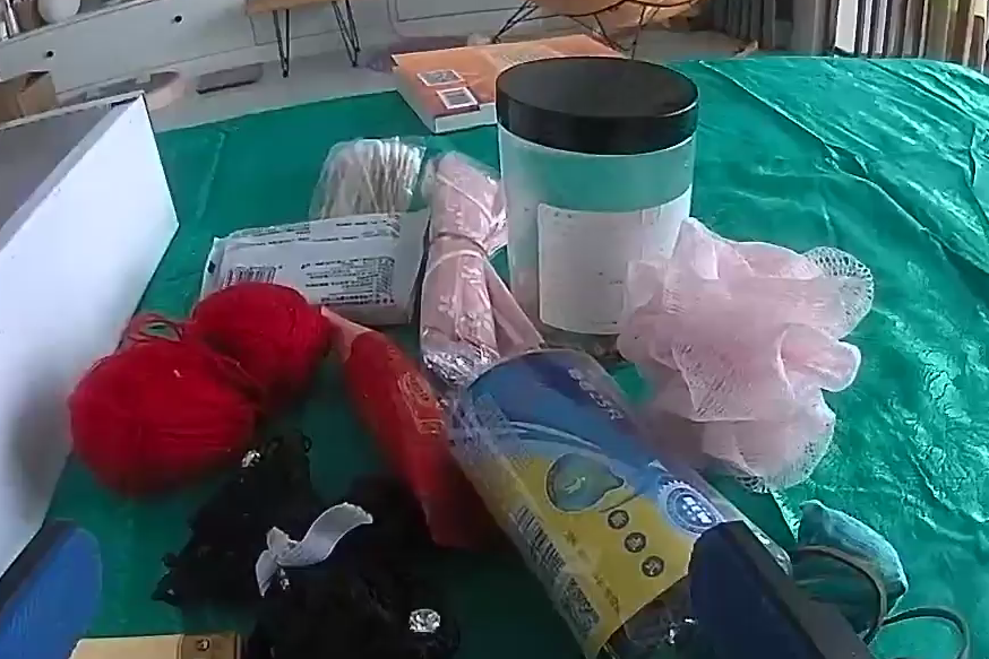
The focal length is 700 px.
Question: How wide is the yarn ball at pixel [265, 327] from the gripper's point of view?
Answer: 5 cm

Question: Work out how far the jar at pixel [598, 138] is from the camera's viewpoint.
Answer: 25 cm

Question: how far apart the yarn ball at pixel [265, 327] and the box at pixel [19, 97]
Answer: 276 cm

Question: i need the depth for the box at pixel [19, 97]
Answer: 243 cm

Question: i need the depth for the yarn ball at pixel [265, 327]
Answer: 28 cm

